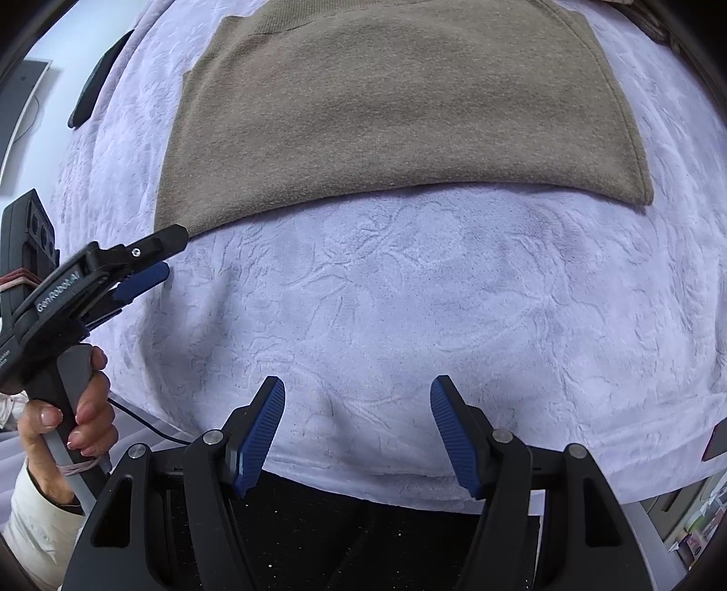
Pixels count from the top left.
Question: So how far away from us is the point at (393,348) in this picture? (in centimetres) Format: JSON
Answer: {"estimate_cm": 15.9}

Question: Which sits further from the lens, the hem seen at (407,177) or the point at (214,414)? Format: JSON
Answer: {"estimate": "point at (214,414)"}

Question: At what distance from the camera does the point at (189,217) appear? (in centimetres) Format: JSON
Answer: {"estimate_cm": 18.7}

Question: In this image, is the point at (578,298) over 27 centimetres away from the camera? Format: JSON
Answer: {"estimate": false}

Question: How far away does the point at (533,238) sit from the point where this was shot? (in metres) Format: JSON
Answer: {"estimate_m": 0.132}

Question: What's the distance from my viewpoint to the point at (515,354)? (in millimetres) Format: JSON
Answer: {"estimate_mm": 139}

